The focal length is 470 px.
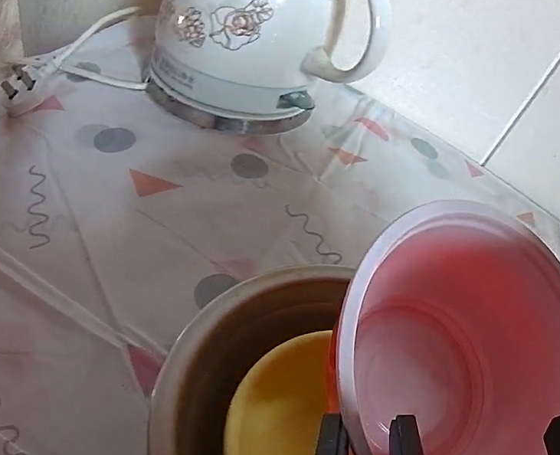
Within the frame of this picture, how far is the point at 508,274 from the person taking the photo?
0.554 feet

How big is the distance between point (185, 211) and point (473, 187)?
0.28 meters

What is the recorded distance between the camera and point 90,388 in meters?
0.20

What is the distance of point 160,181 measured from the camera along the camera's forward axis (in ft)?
1.01

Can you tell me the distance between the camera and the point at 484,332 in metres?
0.18

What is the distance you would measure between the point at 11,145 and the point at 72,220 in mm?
92

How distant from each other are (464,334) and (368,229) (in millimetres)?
161

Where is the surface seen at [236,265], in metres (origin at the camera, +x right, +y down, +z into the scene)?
(-0.026, 0.022, 0.277)

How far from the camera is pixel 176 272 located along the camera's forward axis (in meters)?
0.26

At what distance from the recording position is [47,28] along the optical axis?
22.20 inches

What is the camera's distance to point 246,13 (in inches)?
11.98

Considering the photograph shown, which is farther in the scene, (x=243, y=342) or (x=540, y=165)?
(x=540, y=165)

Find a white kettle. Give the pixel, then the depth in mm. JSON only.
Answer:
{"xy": [255, 16], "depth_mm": 306}

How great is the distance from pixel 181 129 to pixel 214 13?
9.2cm

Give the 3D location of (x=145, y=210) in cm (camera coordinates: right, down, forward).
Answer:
(-8.4, -1.3, 28.7)

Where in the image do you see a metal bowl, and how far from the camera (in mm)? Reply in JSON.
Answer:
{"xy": [186, 376], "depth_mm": 166}

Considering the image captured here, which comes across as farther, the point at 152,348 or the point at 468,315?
the point at 152,348

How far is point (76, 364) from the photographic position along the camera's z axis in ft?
0.67

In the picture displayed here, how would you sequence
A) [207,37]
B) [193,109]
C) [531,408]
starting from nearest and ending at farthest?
[531,408]
[207,37]
[193,109]

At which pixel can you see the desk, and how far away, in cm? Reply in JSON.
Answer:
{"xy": [10, 261], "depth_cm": 23.3}

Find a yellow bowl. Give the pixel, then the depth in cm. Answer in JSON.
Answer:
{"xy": [278, 422], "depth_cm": 17.9}
